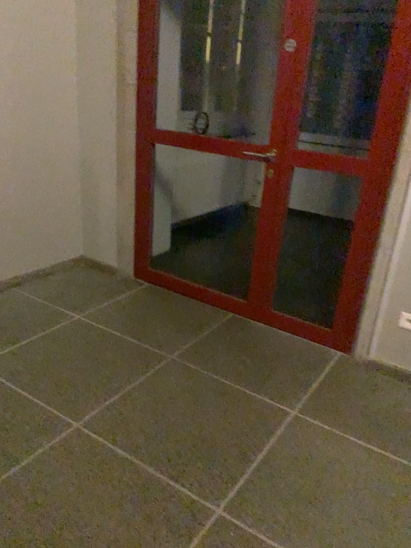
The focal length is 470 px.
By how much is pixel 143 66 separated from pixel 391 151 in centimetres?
158

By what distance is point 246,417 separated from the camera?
7.03 ft

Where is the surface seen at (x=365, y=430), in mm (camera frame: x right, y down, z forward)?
(719, 705, 2122)

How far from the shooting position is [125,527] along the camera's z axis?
62.4 inches

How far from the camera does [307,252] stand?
4317 mm

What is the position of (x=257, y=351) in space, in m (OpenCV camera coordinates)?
(0.30, 0.44, 2.69)

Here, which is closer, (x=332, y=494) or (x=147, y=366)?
(x=332, y=494)

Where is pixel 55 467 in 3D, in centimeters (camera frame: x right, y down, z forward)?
(-57, 74, 179)

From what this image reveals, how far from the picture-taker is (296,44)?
2365 mm

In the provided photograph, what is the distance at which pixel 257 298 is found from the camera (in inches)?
114

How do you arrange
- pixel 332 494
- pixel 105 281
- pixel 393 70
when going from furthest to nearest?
1. pixel 105 281
2. pixel 393 70
3. pixel 332 494

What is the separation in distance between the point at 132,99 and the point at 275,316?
1636mm

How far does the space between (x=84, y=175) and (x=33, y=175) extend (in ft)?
1.32

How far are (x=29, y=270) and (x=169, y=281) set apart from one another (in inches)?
39.9

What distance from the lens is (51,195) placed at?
334 centimetres

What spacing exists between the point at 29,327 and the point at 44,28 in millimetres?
1874

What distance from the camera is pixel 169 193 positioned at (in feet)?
13.8

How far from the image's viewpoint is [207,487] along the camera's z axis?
176cm

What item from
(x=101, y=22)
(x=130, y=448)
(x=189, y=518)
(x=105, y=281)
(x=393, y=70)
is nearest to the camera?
(x=189, y=518)

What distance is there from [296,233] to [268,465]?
324 cm

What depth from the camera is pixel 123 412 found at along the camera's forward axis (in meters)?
2.11

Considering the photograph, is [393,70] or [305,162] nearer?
[393,70]

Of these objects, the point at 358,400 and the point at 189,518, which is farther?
the point at 358,400
